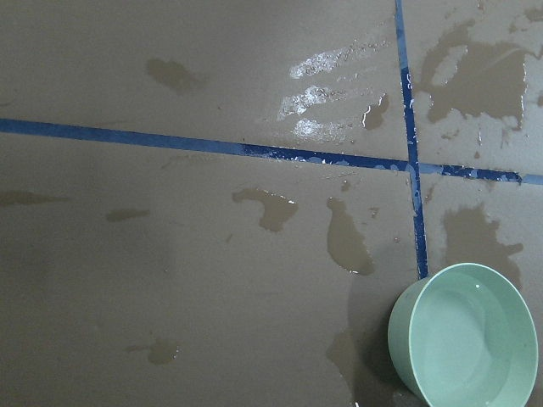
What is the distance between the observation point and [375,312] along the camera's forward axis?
0.321 metres

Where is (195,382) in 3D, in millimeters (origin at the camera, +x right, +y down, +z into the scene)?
(-52, 122, 270)

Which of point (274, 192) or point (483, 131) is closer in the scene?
point (274, 192)

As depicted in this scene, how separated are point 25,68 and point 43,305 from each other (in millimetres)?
165

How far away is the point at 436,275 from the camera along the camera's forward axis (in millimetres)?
291

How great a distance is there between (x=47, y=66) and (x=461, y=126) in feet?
1.191

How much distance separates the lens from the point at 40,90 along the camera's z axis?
0.277 m

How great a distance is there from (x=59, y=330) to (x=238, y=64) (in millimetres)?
238

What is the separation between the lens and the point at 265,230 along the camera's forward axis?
307 mm

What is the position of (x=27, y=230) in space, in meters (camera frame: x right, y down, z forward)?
(-0.160, 0.016, 0.258)

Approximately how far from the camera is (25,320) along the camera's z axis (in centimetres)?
24.8

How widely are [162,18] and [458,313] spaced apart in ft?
1.124

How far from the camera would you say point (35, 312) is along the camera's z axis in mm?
250

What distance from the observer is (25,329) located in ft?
0.810

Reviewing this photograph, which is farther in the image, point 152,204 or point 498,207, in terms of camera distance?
point 498,207

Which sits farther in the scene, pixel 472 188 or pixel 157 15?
pixel 472 188

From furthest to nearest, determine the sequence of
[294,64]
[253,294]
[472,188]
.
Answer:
[472,188]
[294,64]
[253,294]

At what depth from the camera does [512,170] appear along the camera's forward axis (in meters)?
0.397

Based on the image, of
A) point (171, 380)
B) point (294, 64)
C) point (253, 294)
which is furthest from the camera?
point (294, 64)

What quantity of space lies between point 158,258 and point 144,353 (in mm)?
64

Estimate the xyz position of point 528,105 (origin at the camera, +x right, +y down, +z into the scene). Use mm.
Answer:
(276, -108, 423)

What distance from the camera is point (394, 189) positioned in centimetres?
35.0

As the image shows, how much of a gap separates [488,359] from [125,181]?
0.320 metres
